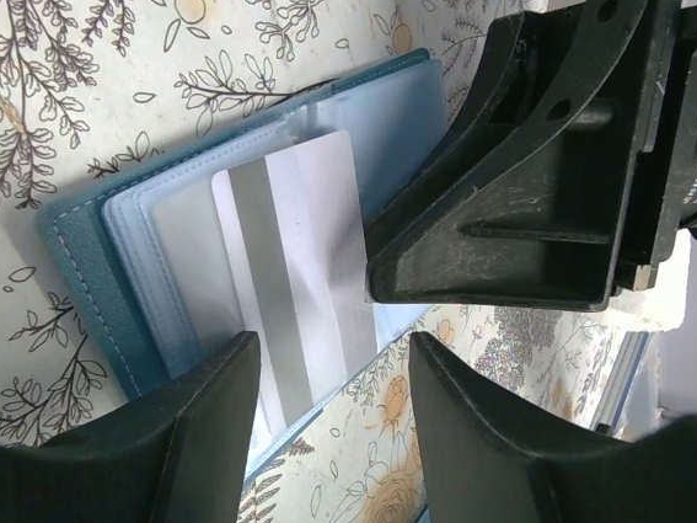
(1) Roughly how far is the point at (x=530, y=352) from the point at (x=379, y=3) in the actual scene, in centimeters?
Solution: 24.3 centimeters
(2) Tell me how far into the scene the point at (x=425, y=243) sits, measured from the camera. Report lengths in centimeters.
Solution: 16.3 centimeters
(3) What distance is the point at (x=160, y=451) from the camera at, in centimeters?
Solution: 6.8 centimeters
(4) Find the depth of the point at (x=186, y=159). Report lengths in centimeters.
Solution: 13.5 centimeters
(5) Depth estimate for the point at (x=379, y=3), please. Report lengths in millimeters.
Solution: 191 millimeters
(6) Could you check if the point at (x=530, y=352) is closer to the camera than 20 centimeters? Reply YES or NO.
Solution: NO
